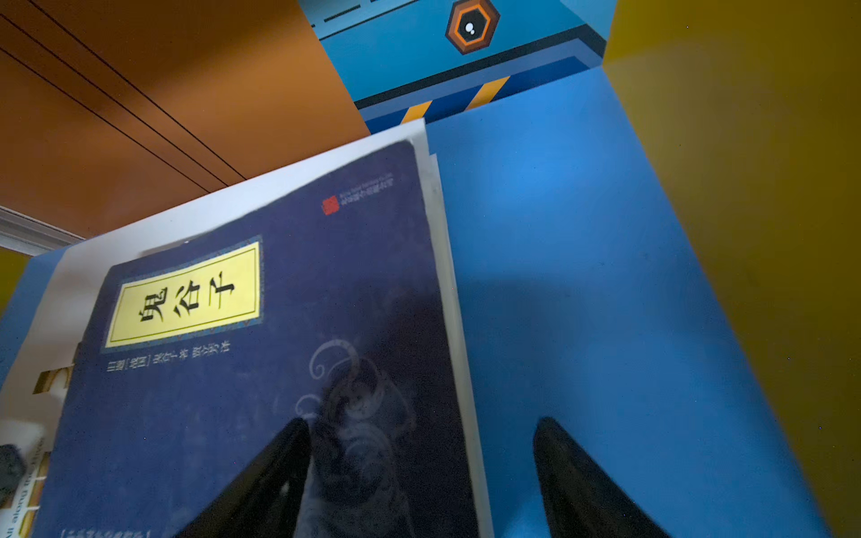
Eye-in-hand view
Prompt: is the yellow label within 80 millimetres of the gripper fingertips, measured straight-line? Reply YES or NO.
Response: NO

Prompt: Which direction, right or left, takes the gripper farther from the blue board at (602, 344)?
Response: left

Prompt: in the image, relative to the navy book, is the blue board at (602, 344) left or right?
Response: right

